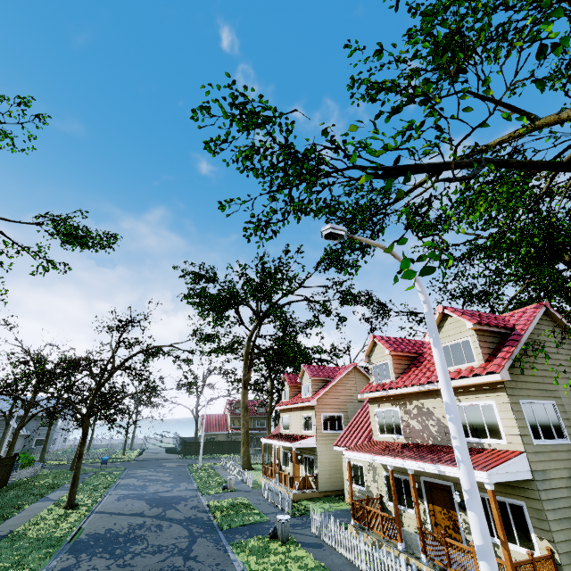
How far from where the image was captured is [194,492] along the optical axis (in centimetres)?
2297

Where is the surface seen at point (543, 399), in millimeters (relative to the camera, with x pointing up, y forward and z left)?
(-4215, 10578, -9570)

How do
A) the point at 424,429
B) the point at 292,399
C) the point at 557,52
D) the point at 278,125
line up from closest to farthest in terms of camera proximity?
1. the point at 557,52
2. the point at 278,125
3. the point at 424,429
4. the point at 292,399

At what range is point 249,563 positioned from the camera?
37.0 feet

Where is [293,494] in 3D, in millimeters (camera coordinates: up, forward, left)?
(-14473, 19750, -525)

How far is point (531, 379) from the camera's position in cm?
1077

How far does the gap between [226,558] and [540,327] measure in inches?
646

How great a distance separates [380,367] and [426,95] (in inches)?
567

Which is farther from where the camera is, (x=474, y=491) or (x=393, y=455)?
(x=393, y=455)

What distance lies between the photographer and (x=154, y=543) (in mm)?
13156

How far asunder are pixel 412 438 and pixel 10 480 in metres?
33.1

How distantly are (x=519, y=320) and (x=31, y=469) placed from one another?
1665 inches

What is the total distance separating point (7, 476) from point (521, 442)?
118 feet

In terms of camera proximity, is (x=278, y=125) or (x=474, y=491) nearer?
(x=474, y=491)

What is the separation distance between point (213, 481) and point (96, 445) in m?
50.6

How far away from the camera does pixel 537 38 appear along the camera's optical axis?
150 inches

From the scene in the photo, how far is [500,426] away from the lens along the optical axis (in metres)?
10.1

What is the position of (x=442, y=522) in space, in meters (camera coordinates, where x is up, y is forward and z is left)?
(-9.61, 11.59, -6.35)

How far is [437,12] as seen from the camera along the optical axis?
3988 mm

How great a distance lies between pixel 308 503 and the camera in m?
18.9

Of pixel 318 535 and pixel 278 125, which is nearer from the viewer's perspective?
pixel 278 125

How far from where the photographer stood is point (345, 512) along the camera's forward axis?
16.8 metres

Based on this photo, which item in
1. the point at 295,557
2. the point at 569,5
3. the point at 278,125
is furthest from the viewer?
the point at 295,557
